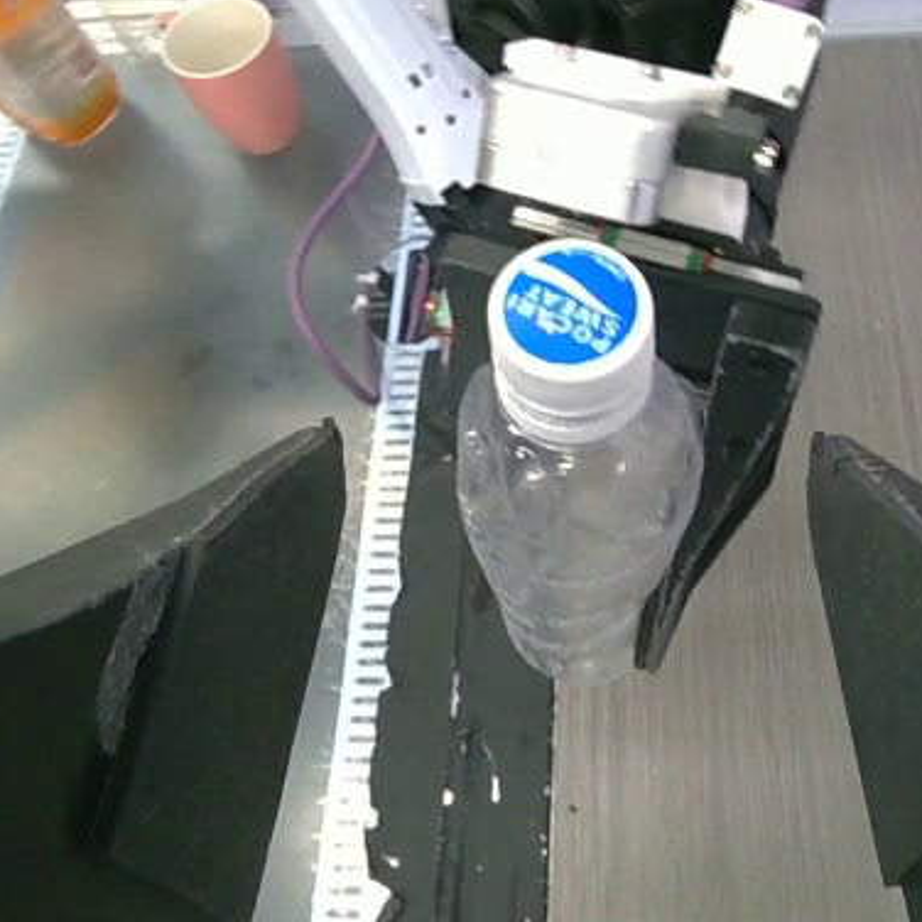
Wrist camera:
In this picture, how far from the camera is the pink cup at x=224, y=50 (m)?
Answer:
0.727m.
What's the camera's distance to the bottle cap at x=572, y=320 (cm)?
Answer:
It's about 16.5cm away.
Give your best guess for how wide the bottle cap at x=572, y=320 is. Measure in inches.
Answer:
Looks like 1.1in.
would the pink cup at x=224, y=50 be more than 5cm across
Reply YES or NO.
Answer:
YES
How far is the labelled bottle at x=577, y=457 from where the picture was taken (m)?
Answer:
Depth: 0.184m.
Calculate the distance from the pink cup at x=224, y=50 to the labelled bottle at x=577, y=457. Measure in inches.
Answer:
Close to 25.8in.
